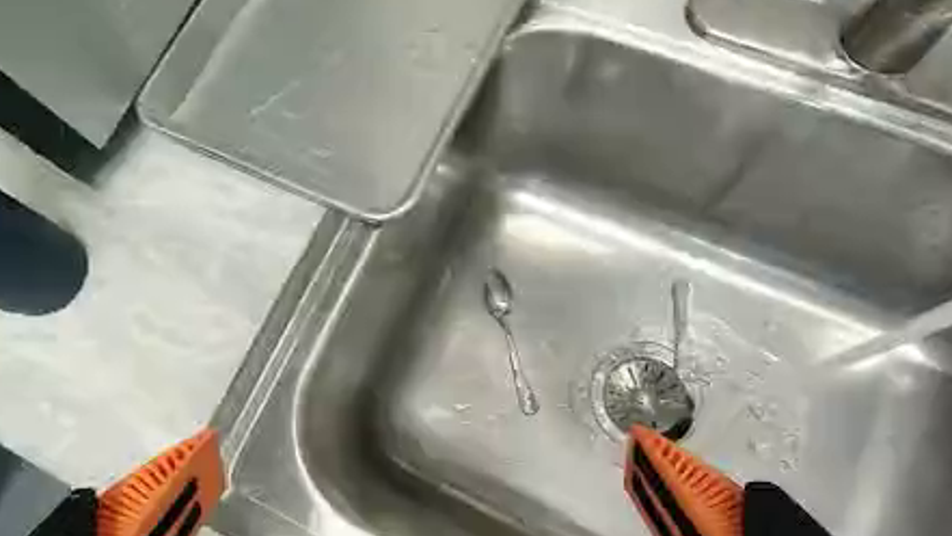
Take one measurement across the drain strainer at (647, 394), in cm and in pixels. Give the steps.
Actual size: about 10.1 cm
Edge pixels: (593, 391), (692, 398)
Size in pixels = sqrt((692 - 593)^2 + (398 - 391)^2) = 99 px
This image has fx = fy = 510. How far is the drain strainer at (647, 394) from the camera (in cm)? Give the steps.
Depth = focal length * actual size / size in pixels = 510 * 10.1 / 99 = 52.0 cm
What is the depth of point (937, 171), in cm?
37.3
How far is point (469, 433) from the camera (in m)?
0.54
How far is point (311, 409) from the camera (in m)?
0.38
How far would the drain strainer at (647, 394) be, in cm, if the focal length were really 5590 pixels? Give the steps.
Depth = focal length * actual size / size in pixels = 5590 * 10.1 / 99 = 570.3 cm
